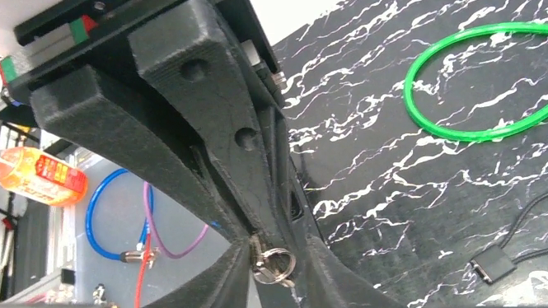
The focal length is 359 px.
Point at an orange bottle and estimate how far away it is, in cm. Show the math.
Pixel: (34, 173)
Opposite edges: (20, 194), (37, 148)
Apparent size = √((37 - 20)² + (194 - 148)²) = 49 px
Physical size ≈ 10.0 cm
Distance = focal length · physical size / apparent size = 359 · 10.0 / 49 = 73.3 cm
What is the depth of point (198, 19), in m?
0.09
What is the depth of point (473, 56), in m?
0.51
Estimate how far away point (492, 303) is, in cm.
39.1
